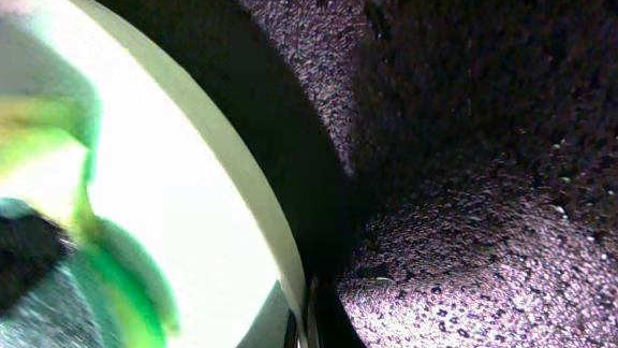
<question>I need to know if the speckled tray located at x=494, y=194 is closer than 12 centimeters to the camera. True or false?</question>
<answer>True</answer>
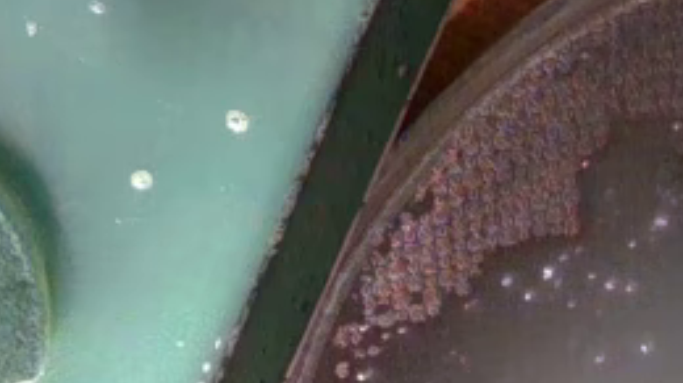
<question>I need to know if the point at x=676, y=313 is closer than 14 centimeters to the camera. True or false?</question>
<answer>False</answer>
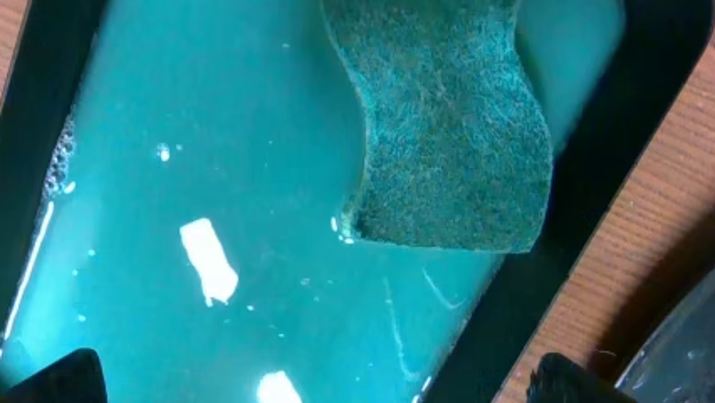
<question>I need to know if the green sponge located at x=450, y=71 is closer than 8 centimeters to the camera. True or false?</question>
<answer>False</answer>
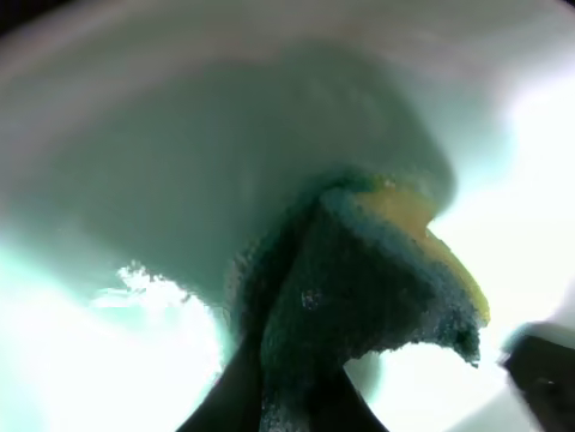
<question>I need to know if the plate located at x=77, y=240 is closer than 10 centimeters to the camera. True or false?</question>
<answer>True</answer>
